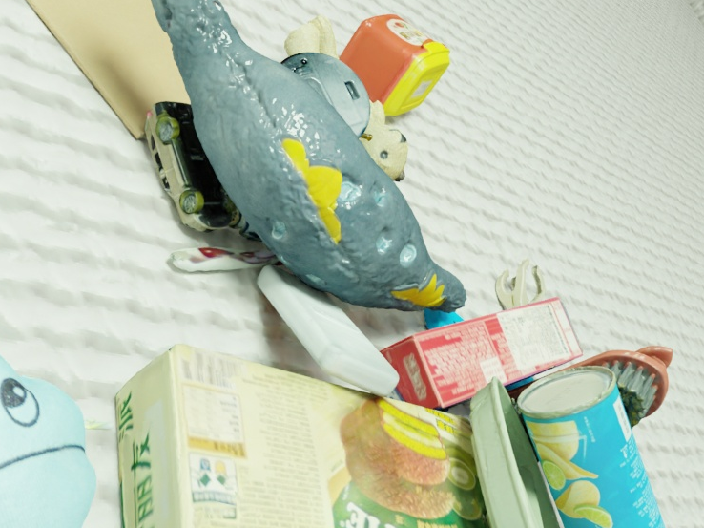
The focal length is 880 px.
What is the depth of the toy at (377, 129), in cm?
74.9
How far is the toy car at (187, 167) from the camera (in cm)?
58.3
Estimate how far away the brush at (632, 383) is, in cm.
68.6
